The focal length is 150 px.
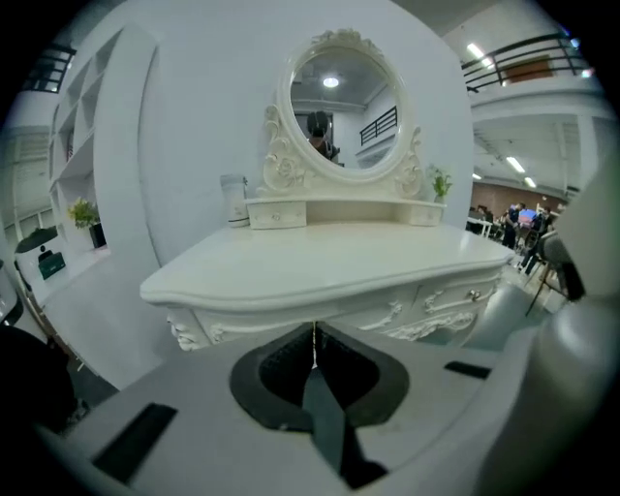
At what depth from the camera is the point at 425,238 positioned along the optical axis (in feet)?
1.134

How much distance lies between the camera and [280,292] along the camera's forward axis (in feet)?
0.554

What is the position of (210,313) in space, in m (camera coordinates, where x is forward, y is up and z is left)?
(0.163, -0.087, 0.136)

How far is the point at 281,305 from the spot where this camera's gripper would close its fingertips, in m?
0.069

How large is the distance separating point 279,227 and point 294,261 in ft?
0.706

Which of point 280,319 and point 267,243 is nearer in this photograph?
point 280,319

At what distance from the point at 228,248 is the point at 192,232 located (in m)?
0.432

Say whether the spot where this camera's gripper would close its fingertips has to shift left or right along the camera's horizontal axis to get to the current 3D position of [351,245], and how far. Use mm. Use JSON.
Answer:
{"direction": "right", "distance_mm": 76}

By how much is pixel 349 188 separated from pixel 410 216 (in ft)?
0.830

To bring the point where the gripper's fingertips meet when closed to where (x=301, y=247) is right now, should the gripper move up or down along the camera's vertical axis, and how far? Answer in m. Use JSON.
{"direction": "up", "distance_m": 0.056}

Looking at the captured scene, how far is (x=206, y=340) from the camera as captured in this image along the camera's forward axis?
21.0 centimetres

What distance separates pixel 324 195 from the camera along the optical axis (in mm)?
516

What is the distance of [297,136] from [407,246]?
48.3cm

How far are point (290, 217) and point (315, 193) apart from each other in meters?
0.159

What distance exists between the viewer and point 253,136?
43.4 centimetres

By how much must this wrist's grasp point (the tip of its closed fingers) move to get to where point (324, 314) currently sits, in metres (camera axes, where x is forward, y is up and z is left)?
(0.089, -0.041, -0.009)

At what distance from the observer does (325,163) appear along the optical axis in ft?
1.549

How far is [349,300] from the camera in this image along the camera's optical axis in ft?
0.643

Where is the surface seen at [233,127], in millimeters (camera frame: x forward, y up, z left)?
(411, 454, 292)

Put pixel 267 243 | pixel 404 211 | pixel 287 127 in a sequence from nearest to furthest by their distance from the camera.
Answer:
pixel 267 243 → pixel 287 127 → pixel 404 211

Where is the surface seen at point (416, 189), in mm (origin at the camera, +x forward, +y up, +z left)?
(535, 262, -456)

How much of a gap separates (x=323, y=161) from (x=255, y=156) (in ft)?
0.818

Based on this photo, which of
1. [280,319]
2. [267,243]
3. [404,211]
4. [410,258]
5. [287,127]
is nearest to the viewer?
[280,319]

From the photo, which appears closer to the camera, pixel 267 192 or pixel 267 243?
pixel 267 243

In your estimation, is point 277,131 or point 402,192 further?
point 402,192

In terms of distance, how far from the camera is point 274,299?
161 millimetres

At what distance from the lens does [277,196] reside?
0.498 m
